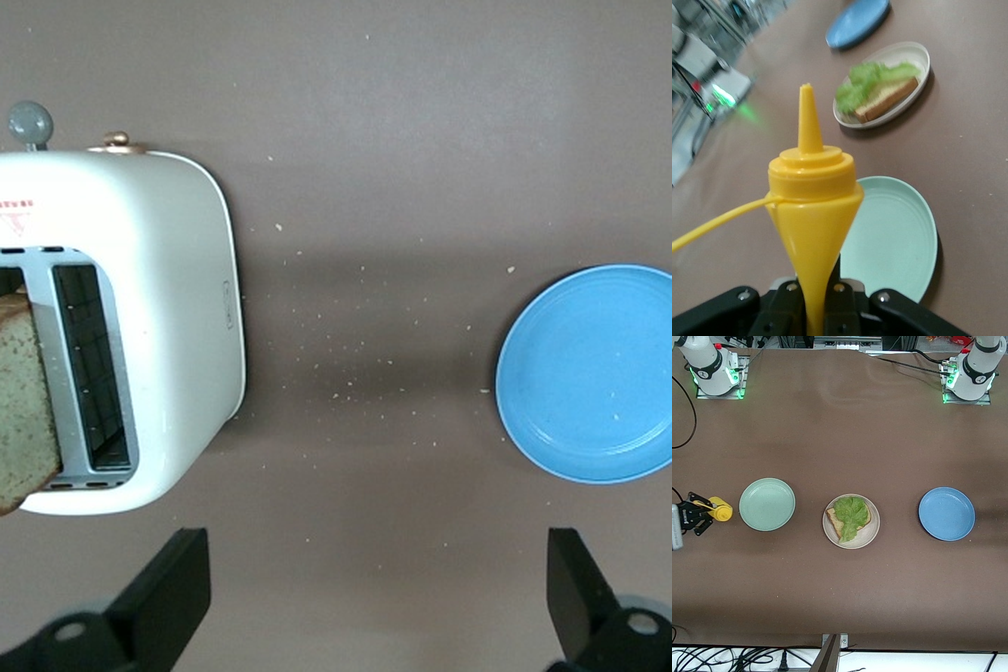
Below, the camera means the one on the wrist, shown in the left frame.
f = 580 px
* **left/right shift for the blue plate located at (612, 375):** Right 0.184 metres.
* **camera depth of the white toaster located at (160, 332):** 0.334 metres.
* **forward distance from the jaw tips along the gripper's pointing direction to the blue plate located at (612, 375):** 0.342 metres.
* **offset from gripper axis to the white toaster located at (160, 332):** Left 0.140 metres and up 0.042 metres.
